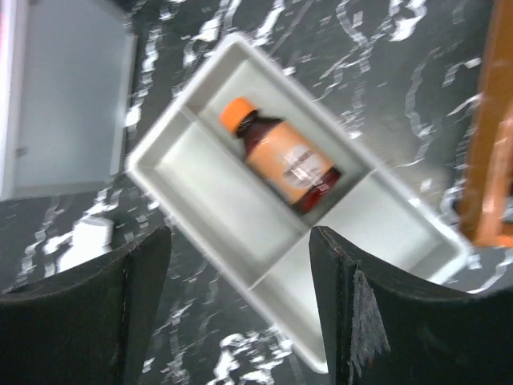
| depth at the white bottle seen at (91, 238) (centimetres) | 28.2 |
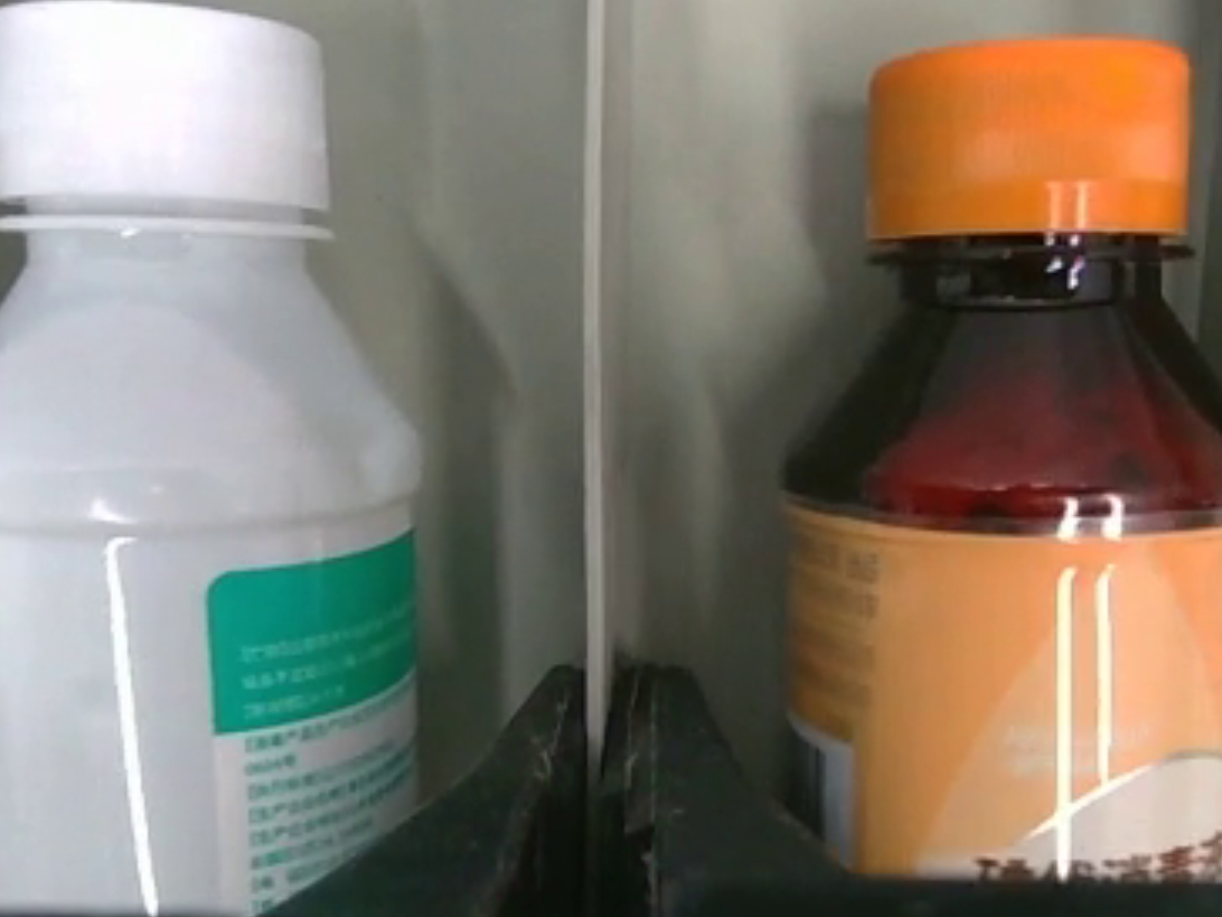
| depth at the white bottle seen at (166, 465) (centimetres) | 10.7 |
